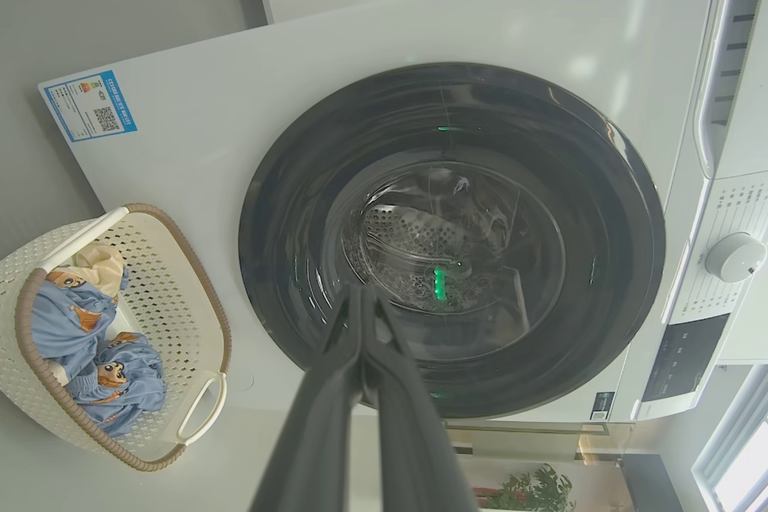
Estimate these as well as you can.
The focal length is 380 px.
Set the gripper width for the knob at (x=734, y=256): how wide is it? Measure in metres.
0.050m
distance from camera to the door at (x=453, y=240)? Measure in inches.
19.9in
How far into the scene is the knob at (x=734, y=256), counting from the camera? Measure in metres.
0.388m
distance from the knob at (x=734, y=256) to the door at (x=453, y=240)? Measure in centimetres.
29.5cm
